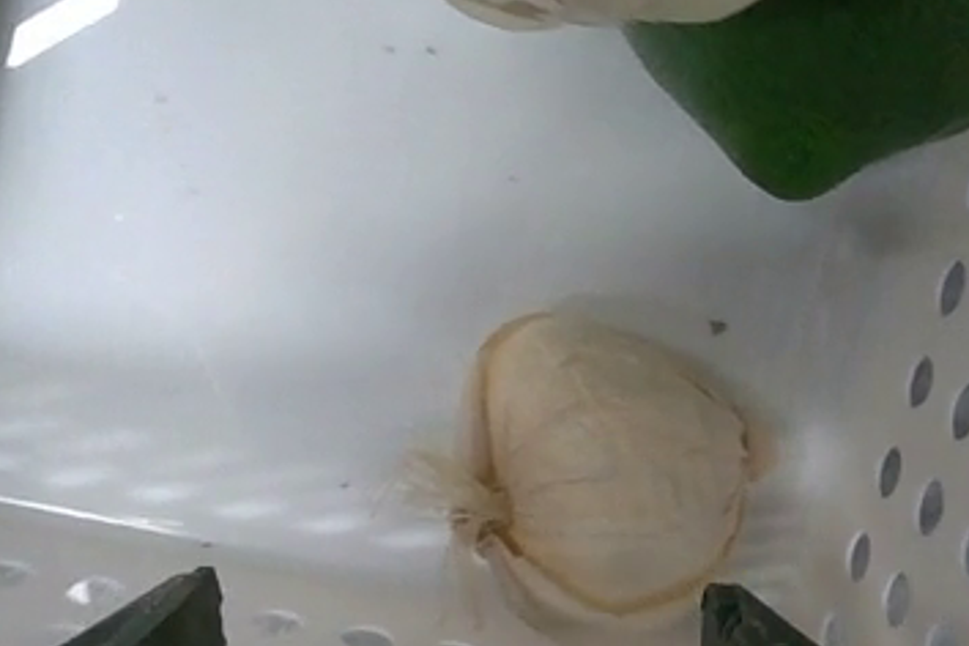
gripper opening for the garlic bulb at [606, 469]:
5.3 cm
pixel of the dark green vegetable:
[921, 36]
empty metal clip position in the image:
not in the image
